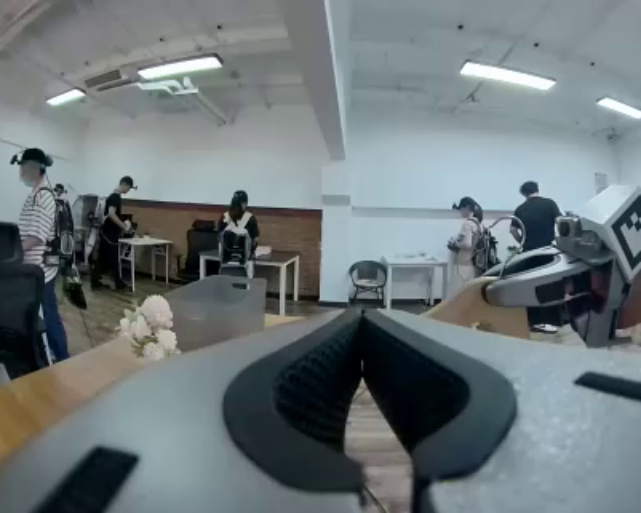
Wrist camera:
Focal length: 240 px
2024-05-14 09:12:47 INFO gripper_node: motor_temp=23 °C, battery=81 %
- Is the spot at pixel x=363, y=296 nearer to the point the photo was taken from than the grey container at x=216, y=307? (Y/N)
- N
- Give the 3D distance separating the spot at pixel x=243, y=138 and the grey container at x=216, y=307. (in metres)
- 3.61 m
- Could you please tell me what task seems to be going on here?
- Several people wearing head-mounted gear and backpacks seem to be working at separate tables, perhaps recording demonstrations, though the exact task isn't clear.
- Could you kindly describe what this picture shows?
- A wide-angle camera looks over a gripper with black jaws toward a bright room with white tables, chairs, a grey bin, pale flowers and several people, some of them wearing backpacks and headgear.
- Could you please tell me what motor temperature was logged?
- The logged motor temperature was 23 °C.
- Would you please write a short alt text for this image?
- Wide-angle view past a gripper's dark jaws into a white-walled room where people stand near small tables.
